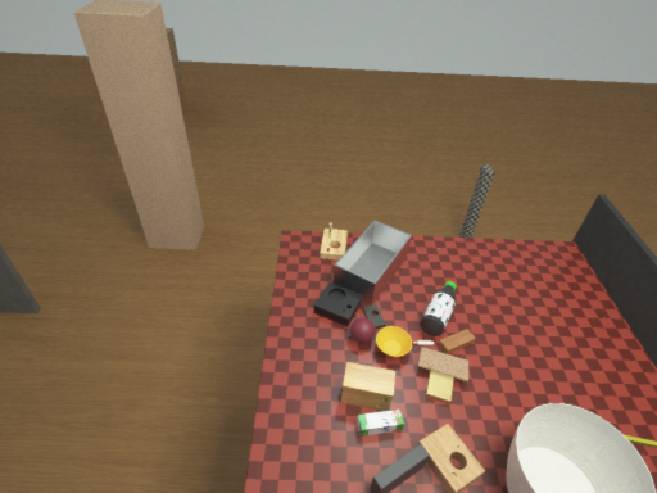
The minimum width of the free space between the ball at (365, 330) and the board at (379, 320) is 1.2cm.
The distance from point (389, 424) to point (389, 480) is 12.7cm.
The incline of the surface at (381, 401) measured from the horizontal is 90 degrees.
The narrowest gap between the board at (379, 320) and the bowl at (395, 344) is 3.2cm.
